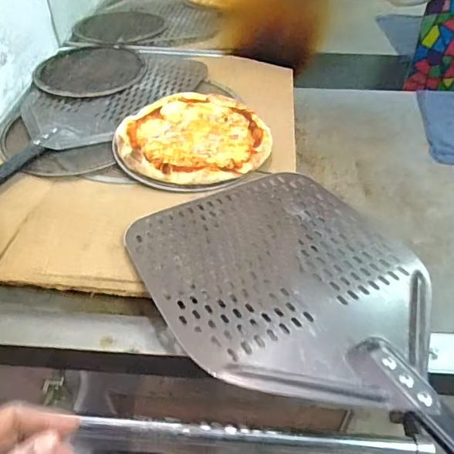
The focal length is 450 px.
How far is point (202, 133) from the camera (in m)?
0.707
